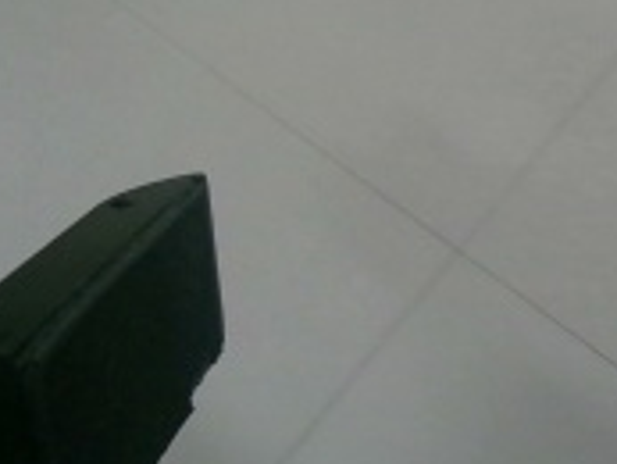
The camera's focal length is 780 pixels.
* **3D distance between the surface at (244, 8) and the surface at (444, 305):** 4.5 inches
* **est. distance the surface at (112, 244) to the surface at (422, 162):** 5.1 inches
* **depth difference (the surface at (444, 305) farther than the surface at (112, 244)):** 4.0 inches
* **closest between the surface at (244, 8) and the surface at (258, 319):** the surface at (258, 319)
